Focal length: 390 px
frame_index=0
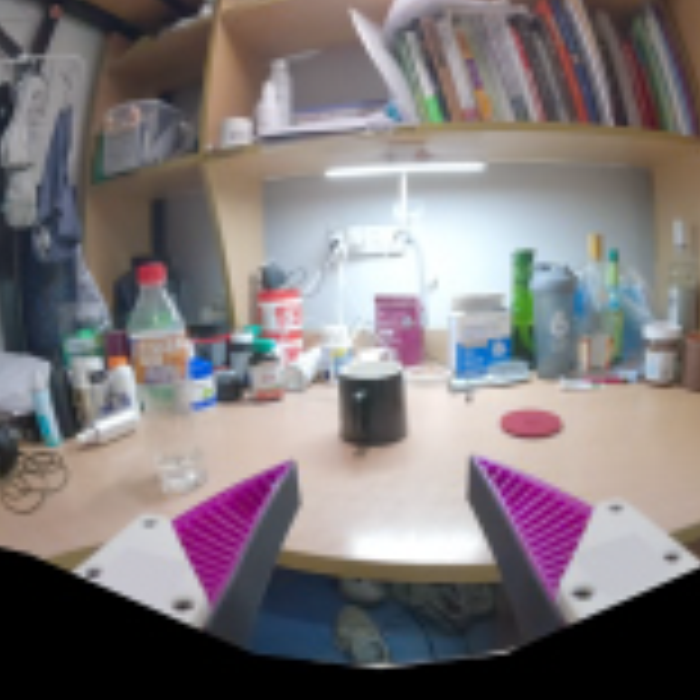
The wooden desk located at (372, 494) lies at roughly 408 mm from the camera.
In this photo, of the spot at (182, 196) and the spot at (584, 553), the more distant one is the spot at (182, 196).
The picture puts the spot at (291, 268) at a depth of 1088 mm.
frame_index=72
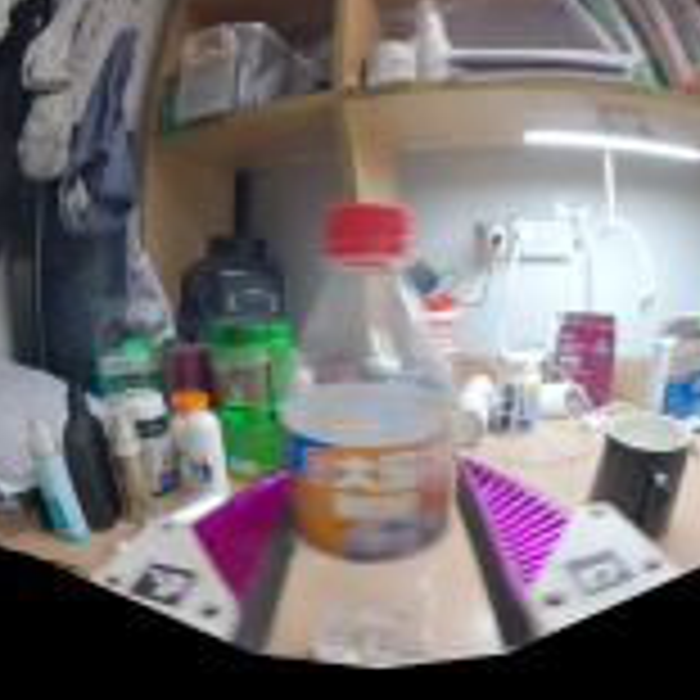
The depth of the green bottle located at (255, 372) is 403 mm.
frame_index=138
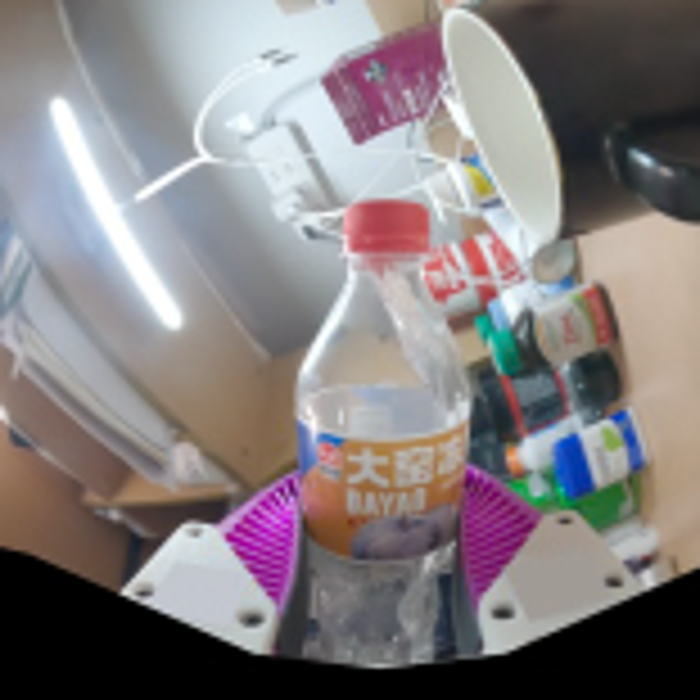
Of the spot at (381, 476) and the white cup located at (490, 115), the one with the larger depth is the white cup located at (490, 115).
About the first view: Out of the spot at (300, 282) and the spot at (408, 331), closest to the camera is the spot at (408, 331).
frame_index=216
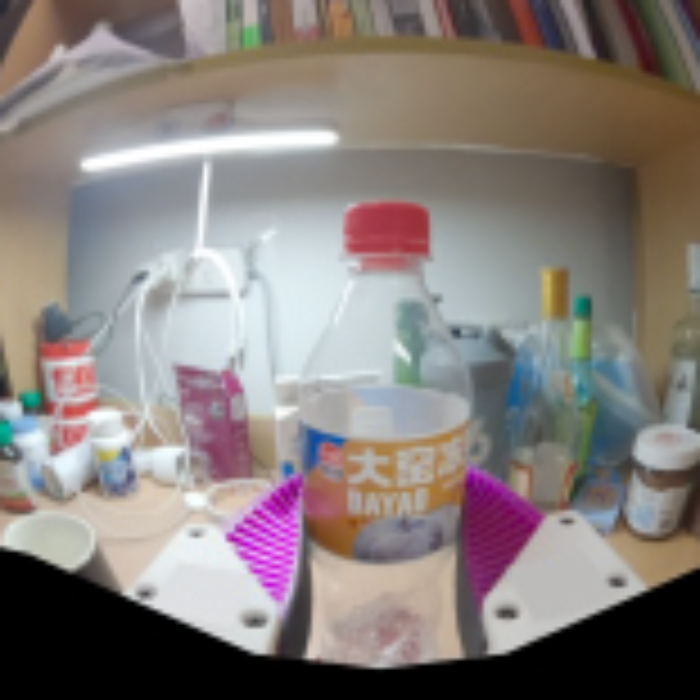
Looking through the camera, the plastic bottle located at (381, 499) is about 101 mm away.
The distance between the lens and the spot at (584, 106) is 303 mm.
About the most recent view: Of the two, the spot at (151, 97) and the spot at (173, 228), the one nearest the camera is the spot at (151, 97).
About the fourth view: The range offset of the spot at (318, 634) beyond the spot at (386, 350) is 143 mm.
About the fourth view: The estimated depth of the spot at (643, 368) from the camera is 378 mm.
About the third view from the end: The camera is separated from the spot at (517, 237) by 679 mm.
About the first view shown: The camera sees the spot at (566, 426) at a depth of 502 mm.
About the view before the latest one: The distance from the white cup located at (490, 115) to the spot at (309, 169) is 536 mm.
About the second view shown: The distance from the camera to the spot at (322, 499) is 118 mm.
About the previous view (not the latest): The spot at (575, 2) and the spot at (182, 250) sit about 589 mm from each other.
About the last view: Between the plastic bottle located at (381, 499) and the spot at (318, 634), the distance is 234 mm.
